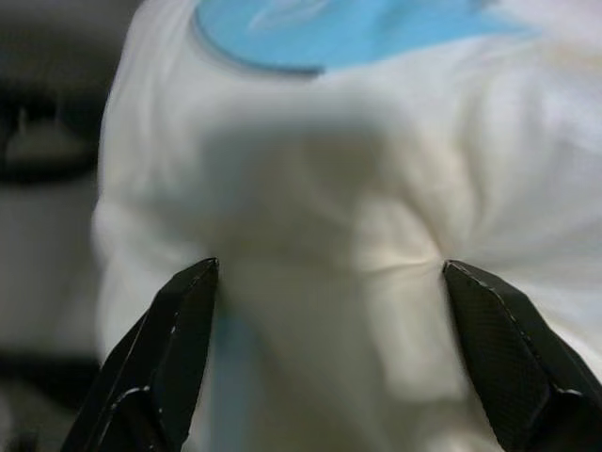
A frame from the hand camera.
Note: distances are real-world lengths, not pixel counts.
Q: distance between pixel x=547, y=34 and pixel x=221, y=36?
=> 8.4 centimeters
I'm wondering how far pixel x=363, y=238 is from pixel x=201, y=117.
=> 5.3 centimeters
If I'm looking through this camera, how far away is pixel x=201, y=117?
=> 10.0 centimeters
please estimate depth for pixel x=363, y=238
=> 10.0 centimeters
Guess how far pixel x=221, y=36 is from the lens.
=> 10.5 centimeters
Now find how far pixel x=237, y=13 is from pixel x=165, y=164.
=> 4.7 centimeters
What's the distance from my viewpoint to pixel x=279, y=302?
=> 10.1 centimeters
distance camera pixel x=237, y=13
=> 10.6 centimeters
